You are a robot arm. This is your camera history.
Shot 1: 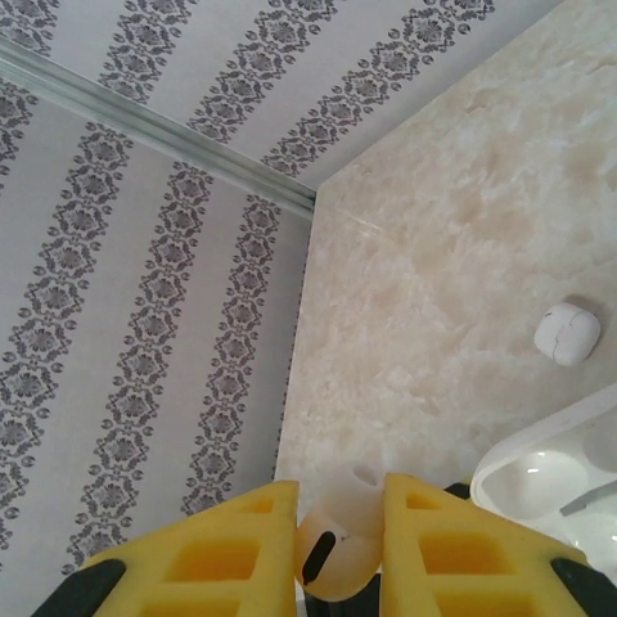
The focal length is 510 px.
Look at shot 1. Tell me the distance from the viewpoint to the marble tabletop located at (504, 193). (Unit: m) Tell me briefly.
Close to 0.514m.

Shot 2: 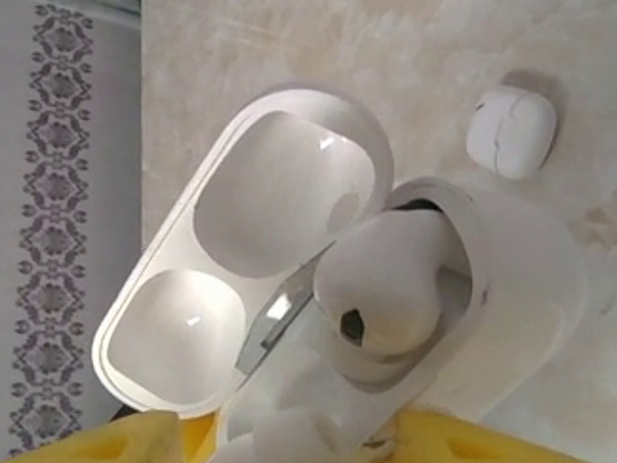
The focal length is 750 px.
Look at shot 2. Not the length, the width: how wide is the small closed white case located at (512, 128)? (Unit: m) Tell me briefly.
About 0.042m across.

